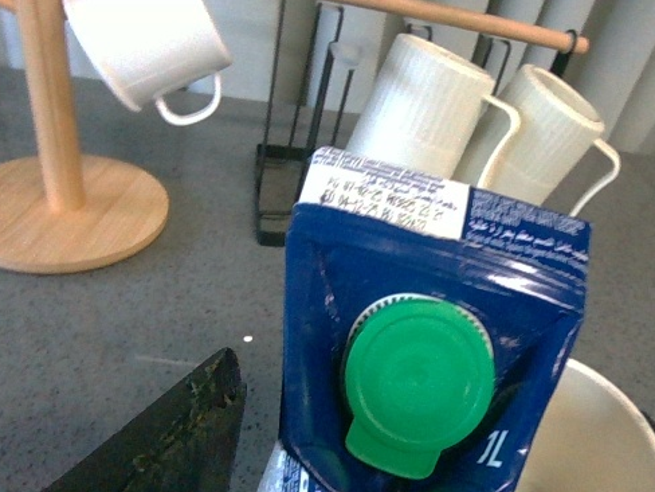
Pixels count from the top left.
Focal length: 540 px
* **end effector tip to the small white cup @ [422, 113] distance:** 27.2 centimeters
* **forward reach from fingertips to the wooden mug tree @ [61, 211]:** 24.0 centimeters
* **hand lateral shift for the wooden mug tree @ [61, 211]:** left: 24.0 centimeters
